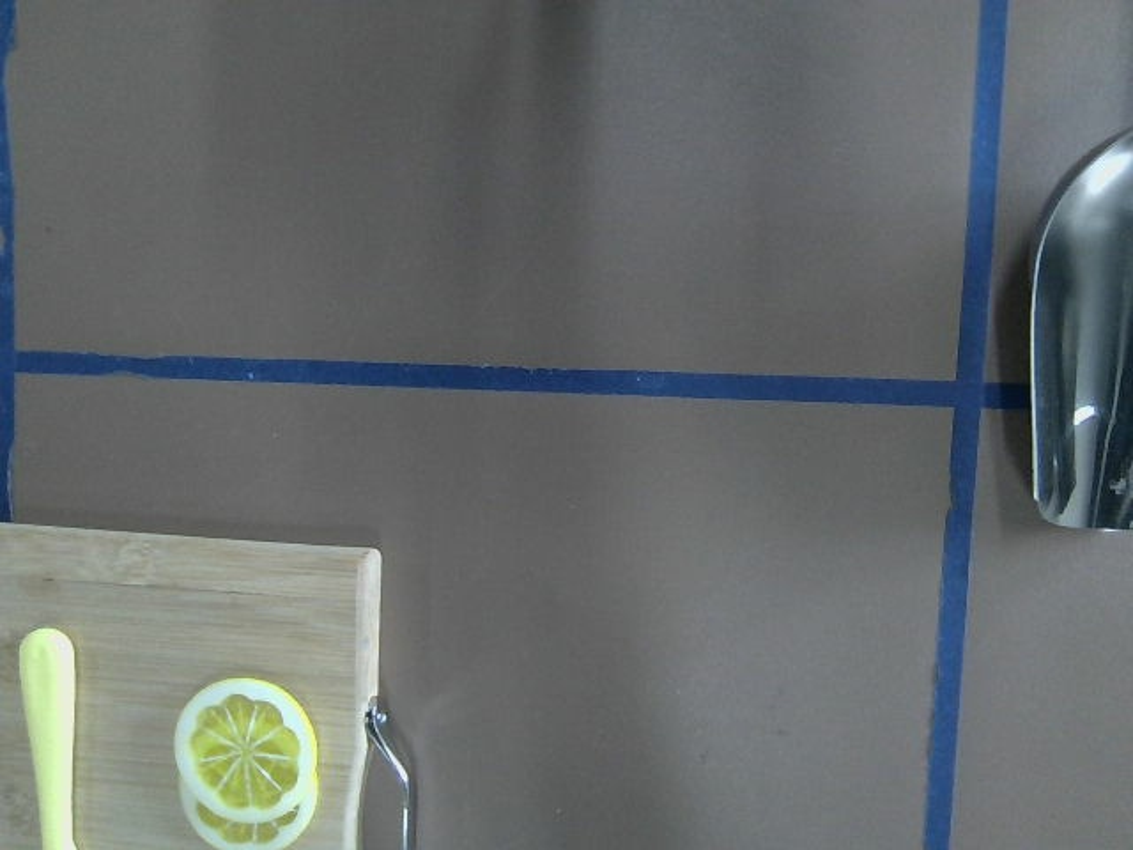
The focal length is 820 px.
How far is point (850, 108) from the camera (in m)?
0.312
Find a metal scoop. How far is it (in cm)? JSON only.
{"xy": [1084, 252], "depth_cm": 27.6}
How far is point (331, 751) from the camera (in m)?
0.331
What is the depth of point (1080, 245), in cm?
27.6
